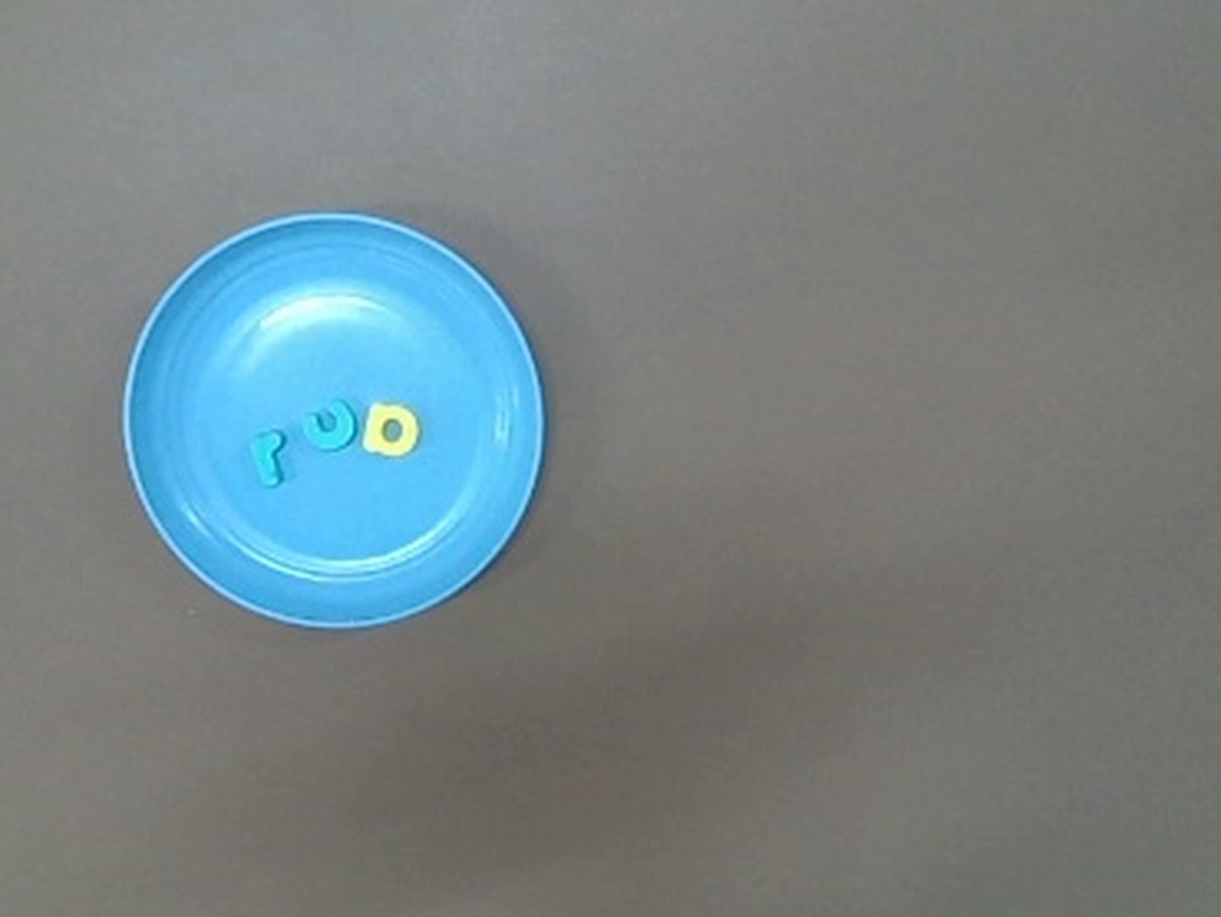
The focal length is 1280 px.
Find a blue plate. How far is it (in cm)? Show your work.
Pixel: (334, 397)
Edge pixels: (127, 420), (542, 420)
Span in pixels = 542 - 127 = 415 px
Actual span ~ 19.7 cm
Depth = focal length * actual span / span in pixels = 1280 * 19.7 / 415 = 60.8 cm
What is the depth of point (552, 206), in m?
0.613
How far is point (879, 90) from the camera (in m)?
0.605
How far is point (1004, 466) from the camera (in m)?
0.637
